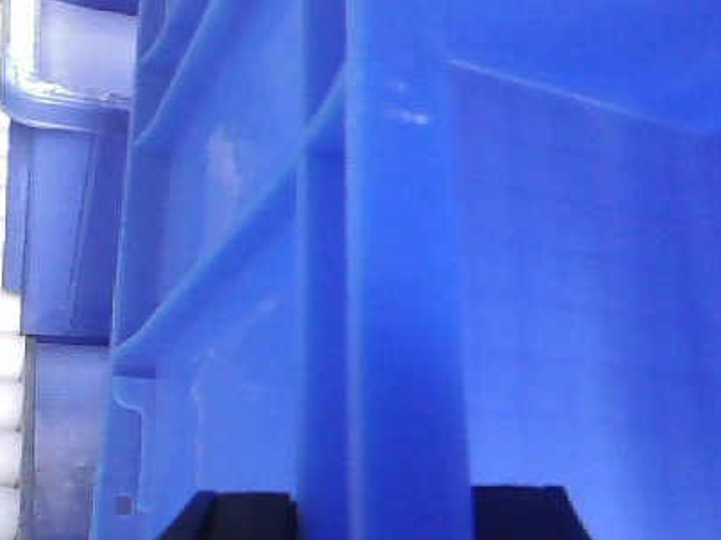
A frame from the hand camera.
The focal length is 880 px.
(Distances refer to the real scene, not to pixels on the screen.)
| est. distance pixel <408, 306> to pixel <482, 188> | 23.9 cm. |
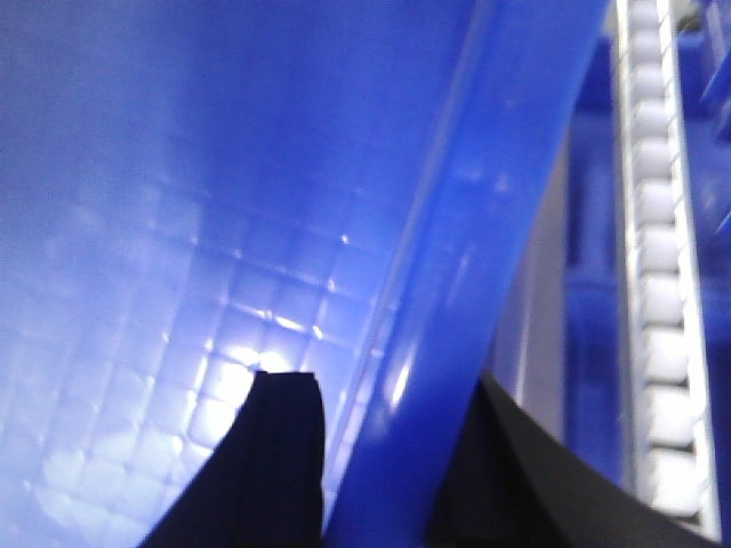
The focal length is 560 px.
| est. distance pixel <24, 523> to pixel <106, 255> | 13.3 cm. |
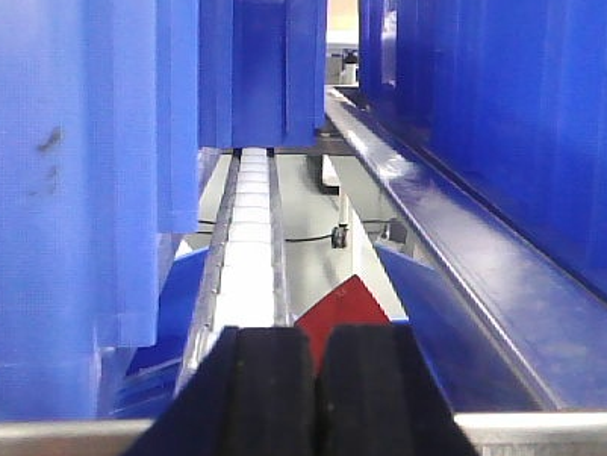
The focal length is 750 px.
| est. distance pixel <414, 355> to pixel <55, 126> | 11.9 cm. |
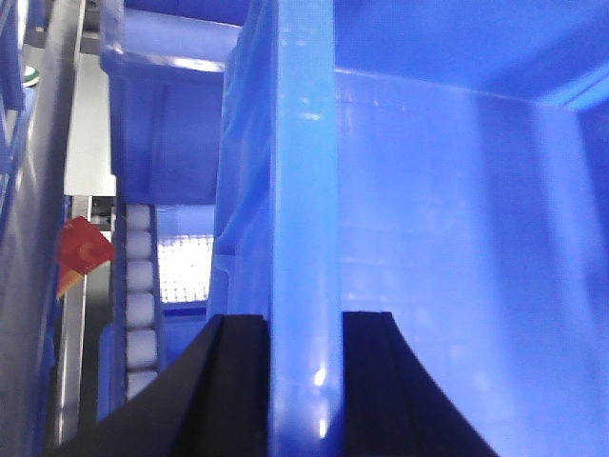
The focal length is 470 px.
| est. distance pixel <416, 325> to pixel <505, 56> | 19.0 cm. |
